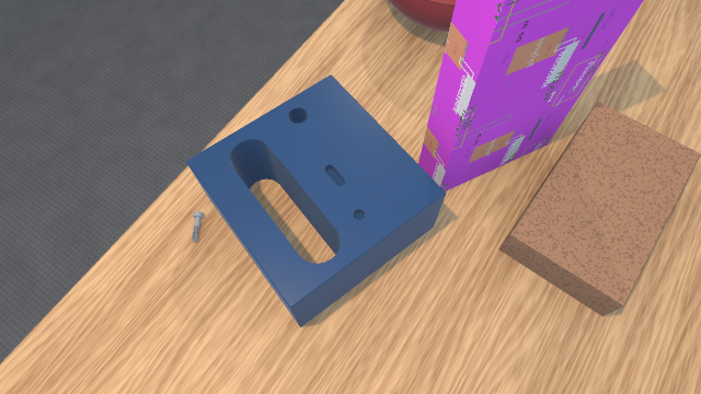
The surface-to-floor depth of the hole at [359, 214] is 0.4 cm.
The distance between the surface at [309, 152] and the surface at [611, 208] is 16.5 cm.
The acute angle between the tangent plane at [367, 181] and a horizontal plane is 0 deg.
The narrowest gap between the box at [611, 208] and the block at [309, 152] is 3.9 cm.
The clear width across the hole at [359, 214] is 0.6 cm.
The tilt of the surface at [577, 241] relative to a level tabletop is 0 deg.
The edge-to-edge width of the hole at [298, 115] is 1.0 cm.
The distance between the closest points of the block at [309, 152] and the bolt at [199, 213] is 0.8 cm.
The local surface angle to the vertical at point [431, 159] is 0 deg.
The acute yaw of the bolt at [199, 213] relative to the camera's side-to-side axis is 90 deg.
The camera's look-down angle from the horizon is 63 deg.
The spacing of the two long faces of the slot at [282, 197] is 2.2 cm.
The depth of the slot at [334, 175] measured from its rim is 0.4 cm.
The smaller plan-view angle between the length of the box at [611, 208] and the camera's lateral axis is 53 deg.
